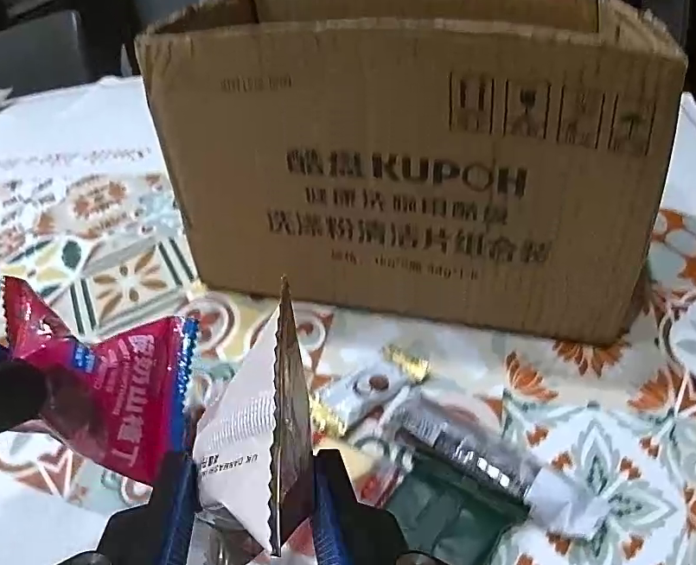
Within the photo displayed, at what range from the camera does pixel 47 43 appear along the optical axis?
0.785m

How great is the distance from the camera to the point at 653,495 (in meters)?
0.192

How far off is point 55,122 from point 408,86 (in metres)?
0.581

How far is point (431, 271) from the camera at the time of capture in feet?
0.825

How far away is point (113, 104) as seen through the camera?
609 millimetres

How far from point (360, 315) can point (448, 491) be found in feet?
0.379

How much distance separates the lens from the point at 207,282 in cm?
30.0

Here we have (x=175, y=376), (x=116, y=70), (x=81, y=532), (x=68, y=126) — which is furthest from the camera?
(x=116, y=70)

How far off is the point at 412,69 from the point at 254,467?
0.152 meters

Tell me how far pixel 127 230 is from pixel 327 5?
0.215 m

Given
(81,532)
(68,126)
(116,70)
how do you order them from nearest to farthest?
1. (81,532)
2. (68,126)
3. (116,70)

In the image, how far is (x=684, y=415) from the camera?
0.220m

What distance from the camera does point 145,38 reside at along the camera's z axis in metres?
0.207

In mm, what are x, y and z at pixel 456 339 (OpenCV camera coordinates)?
(56, 28, 267)

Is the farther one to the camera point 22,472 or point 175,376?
point 22,472

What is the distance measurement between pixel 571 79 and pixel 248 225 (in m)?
0.165

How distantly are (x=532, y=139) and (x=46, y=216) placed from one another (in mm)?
386

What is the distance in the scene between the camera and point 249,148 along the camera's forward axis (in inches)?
9.05

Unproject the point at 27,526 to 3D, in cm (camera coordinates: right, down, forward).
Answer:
(-14.1, 11.0, 19.0)

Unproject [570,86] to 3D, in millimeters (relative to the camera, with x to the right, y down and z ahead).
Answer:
(84, -72, 176)

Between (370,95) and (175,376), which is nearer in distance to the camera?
(175,376)

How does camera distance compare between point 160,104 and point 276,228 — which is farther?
point 276,228

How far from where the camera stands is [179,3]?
144.6 cm
